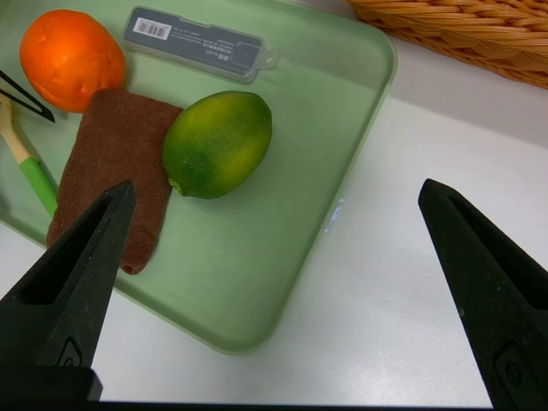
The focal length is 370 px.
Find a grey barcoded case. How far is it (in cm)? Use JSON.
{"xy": [196, 44], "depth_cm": 30.6}
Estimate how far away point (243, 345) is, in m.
0.274
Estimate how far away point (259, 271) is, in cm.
28.1
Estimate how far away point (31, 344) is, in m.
0.063
